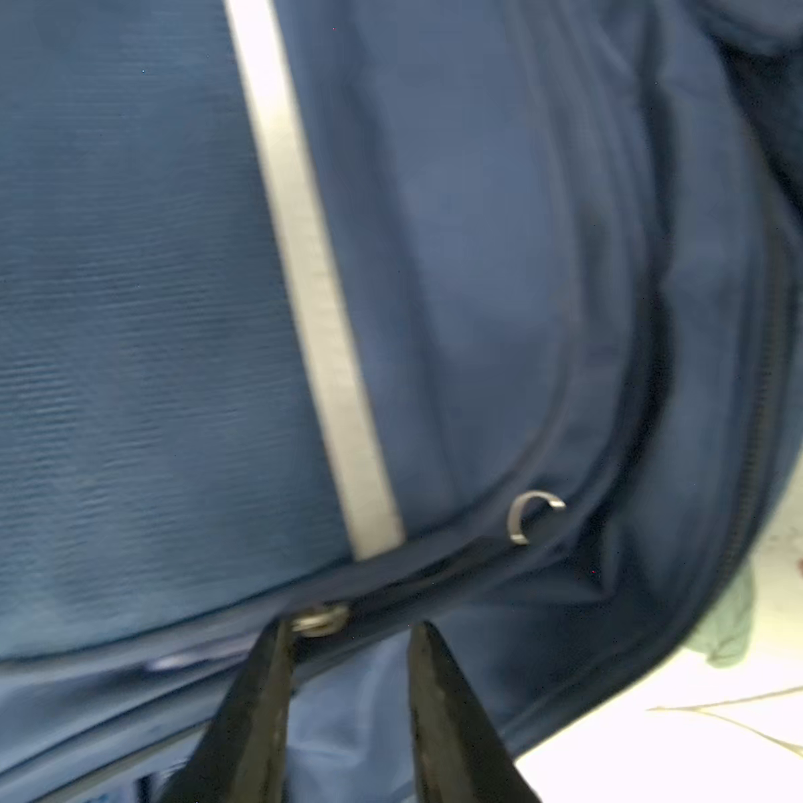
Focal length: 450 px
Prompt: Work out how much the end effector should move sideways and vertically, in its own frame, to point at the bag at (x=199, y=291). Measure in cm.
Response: Move 3.1 cm to the left and 6.2 cm up.

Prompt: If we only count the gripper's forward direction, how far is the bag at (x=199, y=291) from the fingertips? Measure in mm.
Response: 34 mm in the pointing direction.

